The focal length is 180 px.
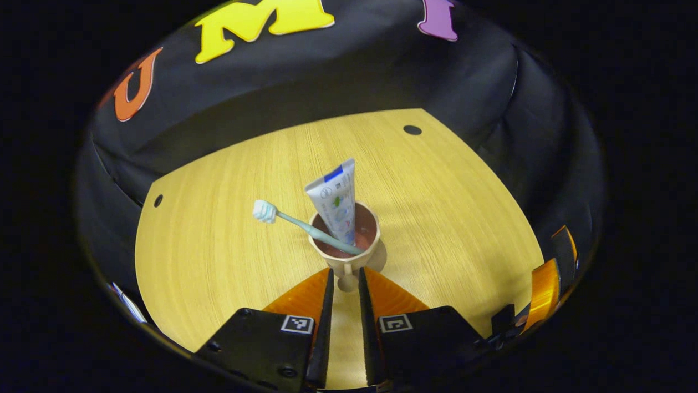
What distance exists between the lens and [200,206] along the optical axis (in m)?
0.29

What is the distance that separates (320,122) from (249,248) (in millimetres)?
385

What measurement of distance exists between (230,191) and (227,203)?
0.03 meters

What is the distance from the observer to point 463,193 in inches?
12.18

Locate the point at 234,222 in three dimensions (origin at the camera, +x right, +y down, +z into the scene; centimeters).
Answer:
(-20.9, 5.4, 27.1)

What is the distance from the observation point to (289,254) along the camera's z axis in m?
0.24

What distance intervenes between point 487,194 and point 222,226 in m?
0.55

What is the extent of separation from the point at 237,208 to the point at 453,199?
413 mm

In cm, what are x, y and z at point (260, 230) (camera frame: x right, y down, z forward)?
(-14.8, 6.3, 26.4)

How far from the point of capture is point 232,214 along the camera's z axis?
0.922 feet

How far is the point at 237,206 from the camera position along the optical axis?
29.0 centimetres

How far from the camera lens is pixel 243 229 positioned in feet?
0.87

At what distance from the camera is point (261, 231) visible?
0.864 ft

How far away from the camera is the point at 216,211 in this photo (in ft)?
0.93

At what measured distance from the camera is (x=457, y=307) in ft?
0.59

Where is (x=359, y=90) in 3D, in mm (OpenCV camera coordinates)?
(28, -317, 388)

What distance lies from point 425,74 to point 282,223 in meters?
0.57

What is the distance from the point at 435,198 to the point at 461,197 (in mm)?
65
